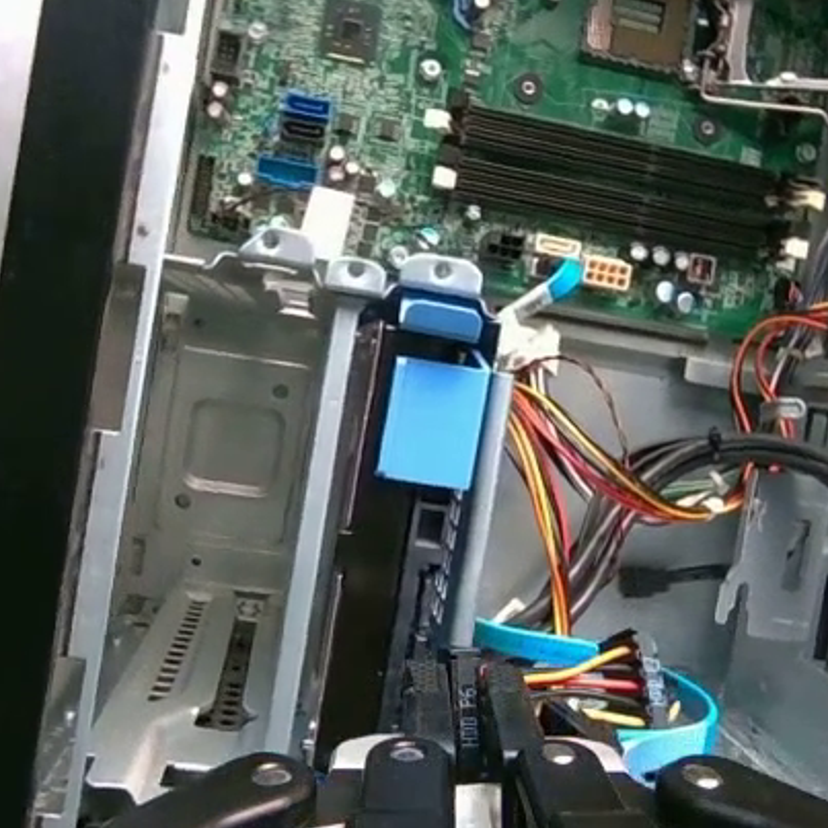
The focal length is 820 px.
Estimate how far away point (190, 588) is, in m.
0.311
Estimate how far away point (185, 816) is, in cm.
9.2
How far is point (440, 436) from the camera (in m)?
0.173
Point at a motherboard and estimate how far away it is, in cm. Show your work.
Position in the image: (459, 64)
Edge pixels: (219, 17), (827, 118)
Size in the image = sqrt((827 - 219)**2 + (118 - 17)**2) = 616 px
Physical size ~ 24.2 cm
Distance = focal length * physical size / size in the image = 820 * 24.2 / 616 = 32.2 cm
